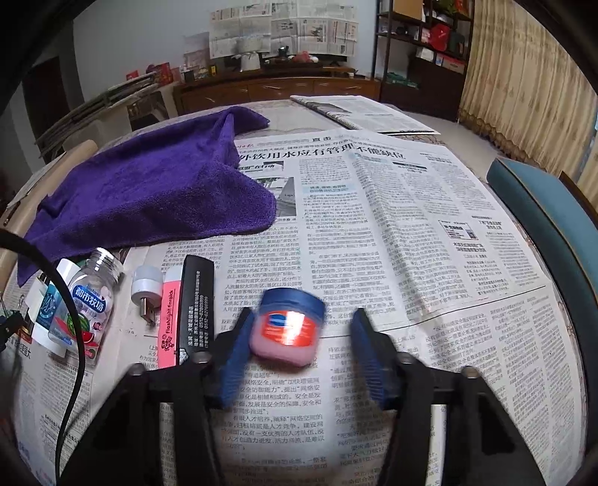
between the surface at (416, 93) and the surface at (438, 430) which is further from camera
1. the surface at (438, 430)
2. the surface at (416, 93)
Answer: 2.
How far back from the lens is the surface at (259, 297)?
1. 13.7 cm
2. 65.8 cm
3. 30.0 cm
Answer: 1.
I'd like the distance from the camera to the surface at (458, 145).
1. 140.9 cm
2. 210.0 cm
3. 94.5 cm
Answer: 1.
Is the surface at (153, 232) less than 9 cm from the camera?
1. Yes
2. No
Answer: 2.
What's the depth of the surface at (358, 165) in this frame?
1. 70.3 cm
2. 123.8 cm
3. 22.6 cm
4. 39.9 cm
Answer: 3.
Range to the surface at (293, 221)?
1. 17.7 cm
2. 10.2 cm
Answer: 1.
